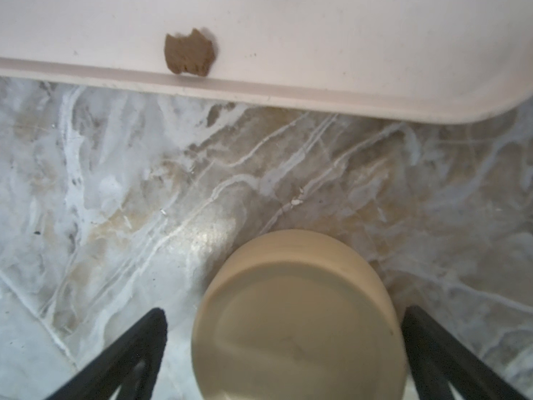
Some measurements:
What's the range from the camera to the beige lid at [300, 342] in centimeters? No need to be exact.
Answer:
9 centimetres
